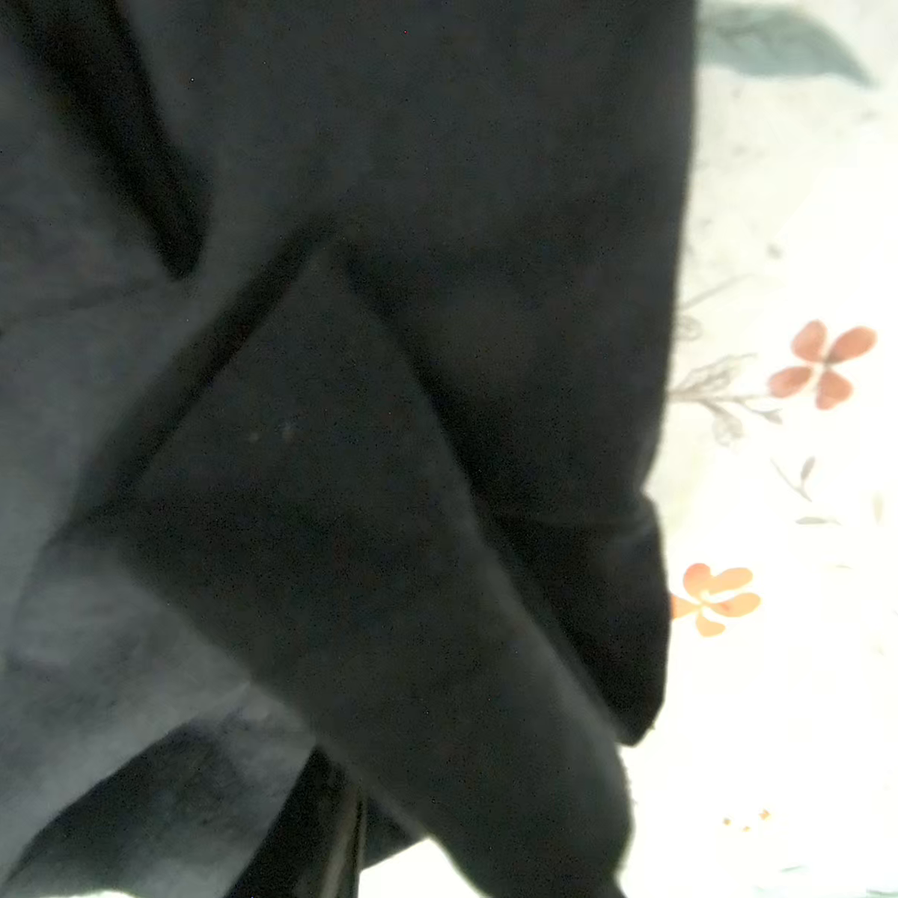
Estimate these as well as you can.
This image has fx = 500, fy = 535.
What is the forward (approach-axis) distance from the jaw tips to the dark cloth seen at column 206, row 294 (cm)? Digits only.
1.6
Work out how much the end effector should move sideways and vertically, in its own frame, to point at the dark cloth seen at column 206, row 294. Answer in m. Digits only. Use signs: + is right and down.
-0.032, -0.071
